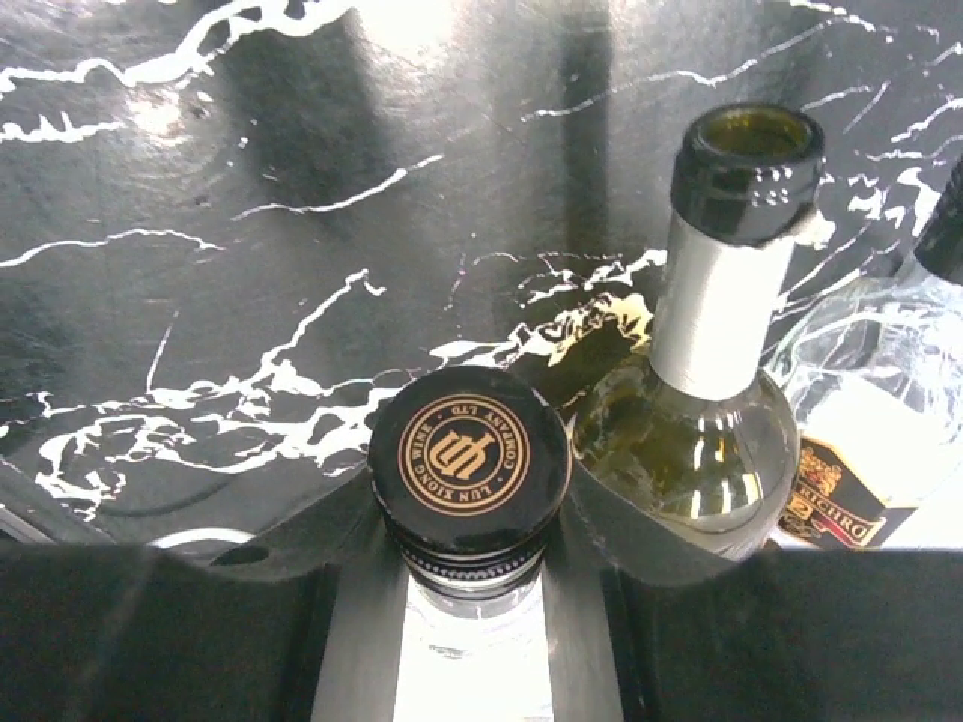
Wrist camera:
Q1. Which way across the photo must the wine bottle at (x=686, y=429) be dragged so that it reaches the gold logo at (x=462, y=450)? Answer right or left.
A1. Left.

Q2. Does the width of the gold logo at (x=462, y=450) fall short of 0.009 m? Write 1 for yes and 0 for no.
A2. 0

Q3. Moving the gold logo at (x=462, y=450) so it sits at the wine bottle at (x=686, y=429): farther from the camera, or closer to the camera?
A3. Farther.

